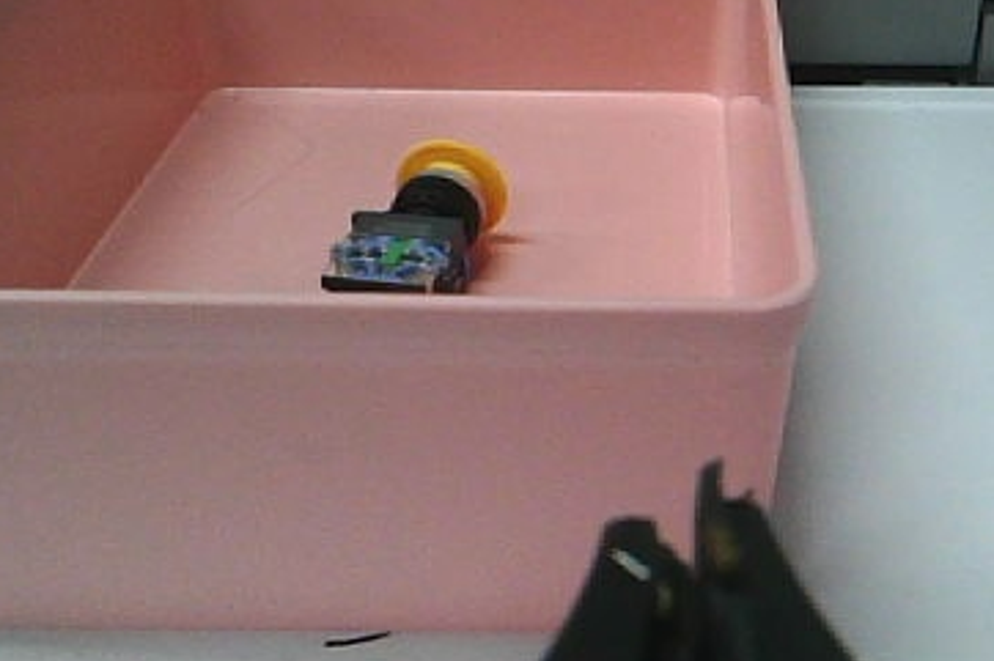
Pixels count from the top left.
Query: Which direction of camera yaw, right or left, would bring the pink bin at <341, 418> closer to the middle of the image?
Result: Left.
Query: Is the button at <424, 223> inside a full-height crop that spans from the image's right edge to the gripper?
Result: No.
